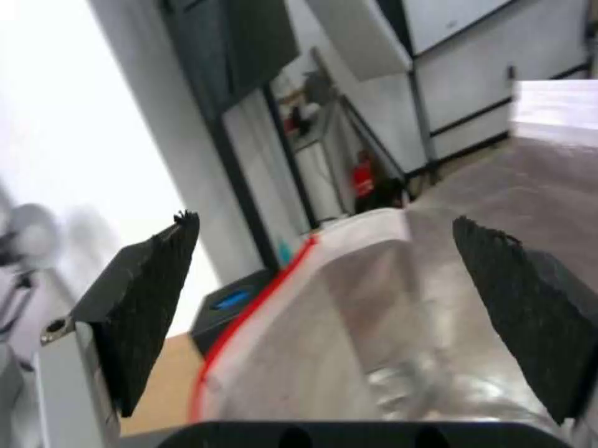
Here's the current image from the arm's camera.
Input: Is pixel [134, 173] more remote from the camera than pixel [377, 131]? Yes or no?
Output: no
Input: How much distance separates the camera from pixel [466, 71] (inches)?
Output: 109 inches
Input: Which one is more in the foreground, pixel [66, 105] or pixel [244, 340]?
Output: pixel [244, 340]
